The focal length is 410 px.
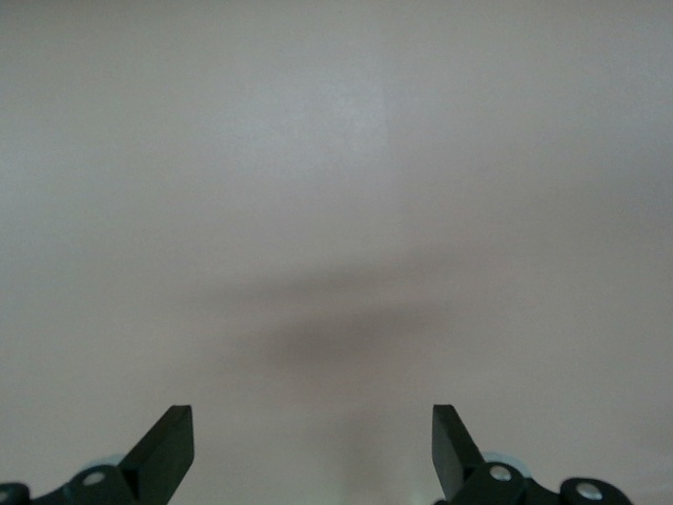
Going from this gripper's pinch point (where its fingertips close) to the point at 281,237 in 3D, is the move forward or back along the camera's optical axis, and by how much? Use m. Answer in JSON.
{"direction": "forward", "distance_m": 0.419}

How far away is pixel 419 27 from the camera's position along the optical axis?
1.753 feet

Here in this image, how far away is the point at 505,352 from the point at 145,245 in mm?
557

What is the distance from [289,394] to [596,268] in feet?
1.632

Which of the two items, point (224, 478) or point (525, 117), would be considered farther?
point (224, 478)

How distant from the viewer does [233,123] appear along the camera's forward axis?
554mm

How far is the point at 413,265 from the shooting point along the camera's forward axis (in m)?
0.594

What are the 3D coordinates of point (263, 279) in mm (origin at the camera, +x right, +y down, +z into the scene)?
(-111, 32, 595)

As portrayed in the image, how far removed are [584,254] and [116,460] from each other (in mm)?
787

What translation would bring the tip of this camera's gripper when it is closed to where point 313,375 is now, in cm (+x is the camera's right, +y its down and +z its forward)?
(-2.9, 11.8, 45.9)

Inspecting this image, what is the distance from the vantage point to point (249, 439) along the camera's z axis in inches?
25.25

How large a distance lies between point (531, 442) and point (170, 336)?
590 millimetres

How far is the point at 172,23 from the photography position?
0.529 metres

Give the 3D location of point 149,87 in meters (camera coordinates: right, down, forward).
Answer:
(-0.255, -0.227, 0.544)

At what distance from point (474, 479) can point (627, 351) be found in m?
0.667

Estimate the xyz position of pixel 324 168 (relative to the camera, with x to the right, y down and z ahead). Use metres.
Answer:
(-0.021, -0.122, 0.567)

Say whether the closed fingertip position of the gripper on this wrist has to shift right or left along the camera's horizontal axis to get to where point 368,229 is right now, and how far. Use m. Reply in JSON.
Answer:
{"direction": "right", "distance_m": 0.051}

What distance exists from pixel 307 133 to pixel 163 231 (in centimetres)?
24.8

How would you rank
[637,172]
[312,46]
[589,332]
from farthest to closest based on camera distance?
[589,332]
[637,172]
[312,46]

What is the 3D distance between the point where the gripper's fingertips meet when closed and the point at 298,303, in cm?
44.1

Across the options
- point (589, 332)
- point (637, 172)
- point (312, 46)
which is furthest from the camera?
point (589, 332)

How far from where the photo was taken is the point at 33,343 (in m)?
0.608

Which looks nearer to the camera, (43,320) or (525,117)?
(525,117)

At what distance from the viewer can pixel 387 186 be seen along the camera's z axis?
572mm

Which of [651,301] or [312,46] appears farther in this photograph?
[651,301]

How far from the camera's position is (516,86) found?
0.550 m

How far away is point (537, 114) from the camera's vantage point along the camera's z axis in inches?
21.92
